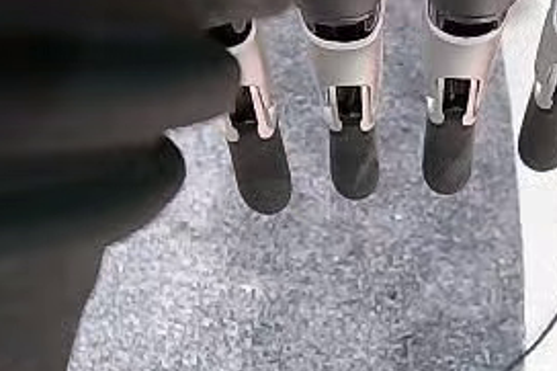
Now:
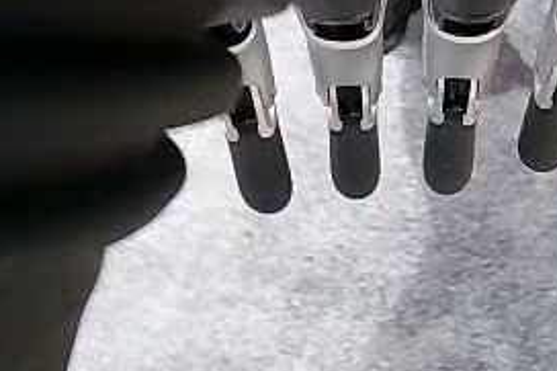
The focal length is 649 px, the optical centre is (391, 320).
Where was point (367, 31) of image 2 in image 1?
on the gripper
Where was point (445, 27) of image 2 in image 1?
on the gripper
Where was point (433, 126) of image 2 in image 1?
on the gripper
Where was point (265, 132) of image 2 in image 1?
on the gripper
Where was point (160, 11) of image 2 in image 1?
on the gripper
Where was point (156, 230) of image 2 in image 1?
out of view
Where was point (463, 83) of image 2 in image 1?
on the gripper
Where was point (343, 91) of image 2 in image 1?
on the gripper
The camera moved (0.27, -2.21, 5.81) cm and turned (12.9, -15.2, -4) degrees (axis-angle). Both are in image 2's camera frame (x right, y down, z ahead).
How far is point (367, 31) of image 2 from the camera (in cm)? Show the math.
Match in image 1: it moves with the camera, so can't triangulate
Estimated depth: about 13.8 cm
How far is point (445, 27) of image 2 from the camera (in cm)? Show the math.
Match in image 1: it moves with the camera, so can't triangulate
Estimated depth: about 15.0 cm
